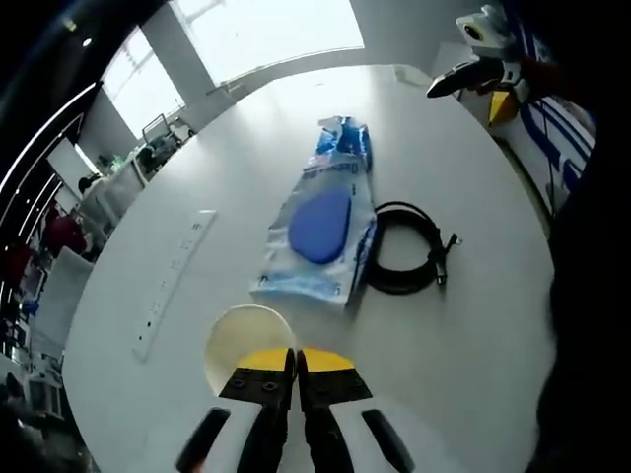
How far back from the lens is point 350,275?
The camera is 20.6 centimetres from point 350,275.

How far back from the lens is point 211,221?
The camera is 38.7 centimetres from point 211,221.

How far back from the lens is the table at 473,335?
The camera is 14.8 centimetres from the table at 473,335.

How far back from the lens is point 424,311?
The camera is 18.3 centimetres from point 424,311.

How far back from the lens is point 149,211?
The camera is 60.0 centimetres from point 149,211.

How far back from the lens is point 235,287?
The camera is 28.0 centimetres from point 235,287.

